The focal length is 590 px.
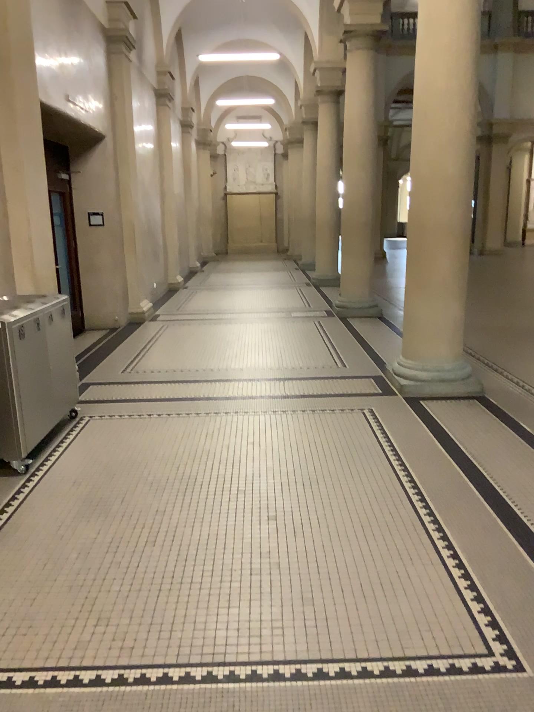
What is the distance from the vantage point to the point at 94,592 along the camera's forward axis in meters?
2.55

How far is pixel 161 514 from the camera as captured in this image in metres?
3.20

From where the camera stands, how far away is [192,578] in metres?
2.64

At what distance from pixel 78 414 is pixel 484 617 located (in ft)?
11.3

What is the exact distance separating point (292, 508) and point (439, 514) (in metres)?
0.78

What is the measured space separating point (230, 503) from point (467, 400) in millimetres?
2518

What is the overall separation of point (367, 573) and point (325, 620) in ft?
1.22

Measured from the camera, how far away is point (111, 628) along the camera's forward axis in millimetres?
2328

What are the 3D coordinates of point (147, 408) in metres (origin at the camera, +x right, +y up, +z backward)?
(-0.99, -0.51, -4.91)

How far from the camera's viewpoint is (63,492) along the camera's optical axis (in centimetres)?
347

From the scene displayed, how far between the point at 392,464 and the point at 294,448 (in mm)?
692

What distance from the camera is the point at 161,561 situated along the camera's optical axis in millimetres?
2764

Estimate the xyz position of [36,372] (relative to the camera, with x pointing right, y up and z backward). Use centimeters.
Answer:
(-153, -16, -394)

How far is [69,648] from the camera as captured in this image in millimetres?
2229

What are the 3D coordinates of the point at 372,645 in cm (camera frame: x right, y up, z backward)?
(40, -111, -221)

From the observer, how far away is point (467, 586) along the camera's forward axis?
2.52m

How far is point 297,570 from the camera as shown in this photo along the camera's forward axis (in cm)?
268
